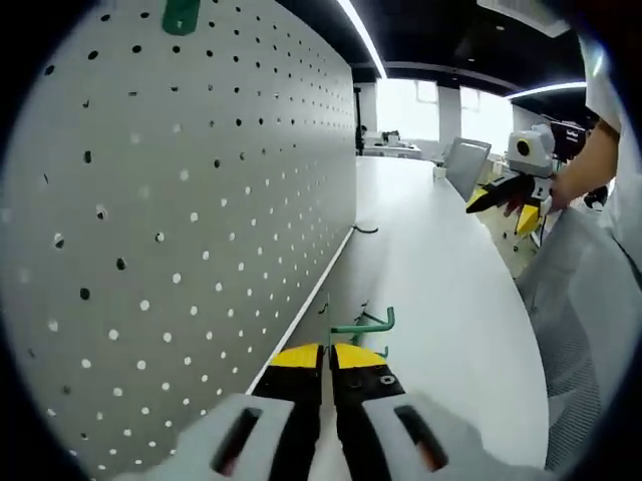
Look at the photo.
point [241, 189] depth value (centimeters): 14
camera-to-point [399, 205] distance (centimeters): 62
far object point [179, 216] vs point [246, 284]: point [246, 284]
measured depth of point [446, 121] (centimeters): 411
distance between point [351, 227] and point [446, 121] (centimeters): 572
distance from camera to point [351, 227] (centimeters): 48
